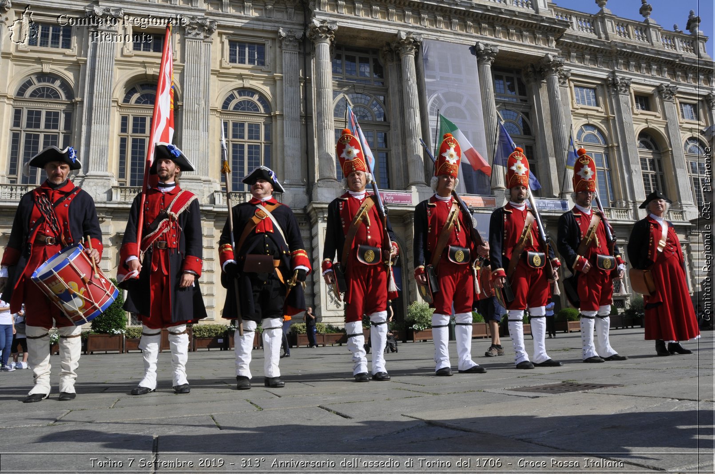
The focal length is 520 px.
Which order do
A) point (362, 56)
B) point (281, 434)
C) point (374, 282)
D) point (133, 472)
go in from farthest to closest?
point (362, 56), point (374, 282), point (281, 434), point (133, 472)

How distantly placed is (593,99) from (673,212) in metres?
8.00

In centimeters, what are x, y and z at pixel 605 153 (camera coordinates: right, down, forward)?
(1422, -479, 2967)

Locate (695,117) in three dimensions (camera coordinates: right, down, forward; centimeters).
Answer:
(2178, -769, 3328)

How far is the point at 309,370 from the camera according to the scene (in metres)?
7.09

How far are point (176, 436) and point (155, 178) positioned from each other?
11.1ft

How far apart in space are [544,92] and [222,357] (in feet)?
76.2

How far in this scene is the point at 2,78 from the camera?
68.6 ft

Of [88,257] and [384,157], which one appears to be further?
[384,157]

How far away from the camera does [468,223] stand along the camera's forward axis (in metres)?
6.11

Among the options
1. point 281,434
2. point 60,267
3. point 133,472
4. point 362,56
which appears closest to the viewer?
point 133,472

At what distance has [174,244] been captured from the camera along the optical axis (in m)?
5.02

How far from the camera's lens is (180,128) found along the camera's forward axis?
2191cm

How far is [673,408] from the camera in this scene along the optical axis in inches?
104

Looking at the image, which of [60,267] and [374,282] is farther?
[374,282]

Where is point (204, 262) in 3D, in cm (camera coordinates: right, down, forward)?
(-616, 104, 2081)

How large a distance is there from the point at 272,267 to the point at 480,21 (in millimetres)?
25239

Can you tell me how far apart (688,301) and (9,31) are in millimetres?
25454

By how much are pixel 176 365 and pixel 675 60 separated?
120 ft

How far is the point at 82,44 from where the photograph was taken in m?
21.9

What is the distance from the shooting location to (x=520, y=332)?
5957 millimetres

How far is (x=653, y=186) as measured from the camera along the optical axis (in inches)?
1211

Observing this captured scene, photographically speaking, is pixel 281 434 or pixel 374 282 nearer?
pixel 281 434
